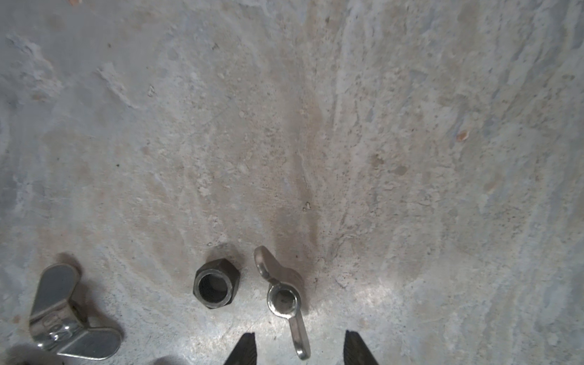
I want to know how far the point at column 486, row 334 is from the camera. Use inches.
Around 4.8 inches
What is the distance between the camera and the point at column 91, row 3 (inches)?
Around 5.0 inches
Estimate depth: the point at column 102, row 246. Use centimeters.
Around 13.3 centimeters
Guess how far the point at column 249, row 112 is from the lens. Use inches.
Around 4.9 inches
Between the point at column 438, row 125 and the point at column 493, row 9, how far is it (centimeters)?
Around 5.3 centimeters
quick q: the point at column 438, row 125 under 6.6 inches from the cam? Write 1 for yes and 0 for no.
1
